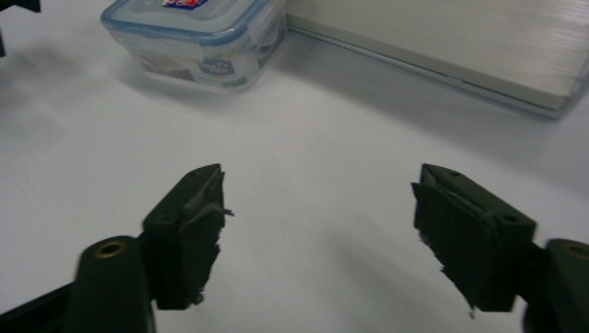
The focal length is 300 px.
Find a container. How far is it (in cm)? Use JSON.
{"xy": [197, 36], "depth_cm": 18.2}
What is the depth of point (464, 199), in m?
0.077
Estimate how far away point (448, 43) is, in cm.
19.3
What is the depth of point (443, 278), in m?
0.132
